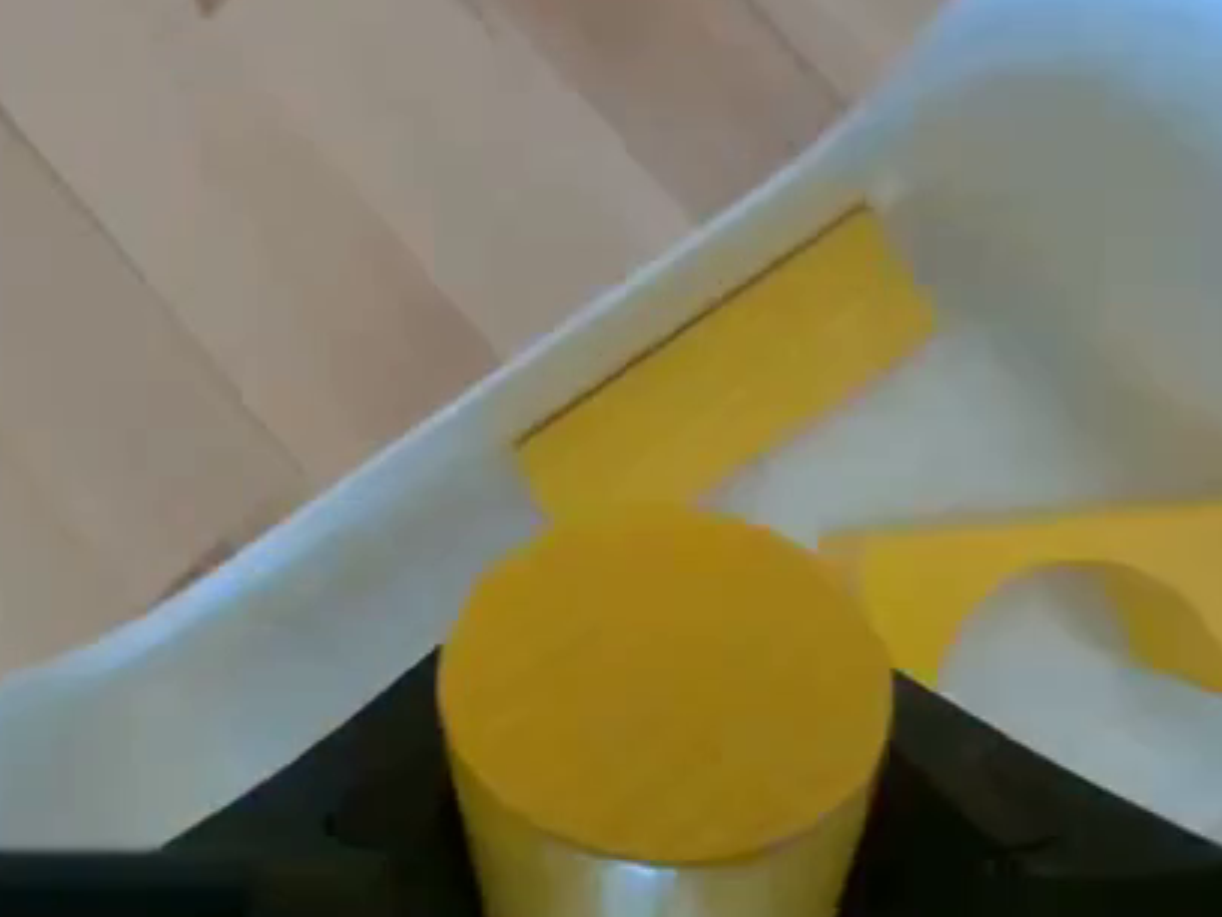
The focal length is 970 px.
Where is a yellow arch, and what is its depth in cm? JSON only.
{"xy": [1184, 558], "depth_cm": 15.6}
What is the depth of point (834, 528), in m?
0.177
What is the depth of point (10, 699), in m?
0.124
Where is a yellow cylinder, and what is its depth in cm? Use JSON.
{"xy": [666, 666], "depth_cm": 6.6}
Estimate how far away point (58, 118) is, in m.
0.193
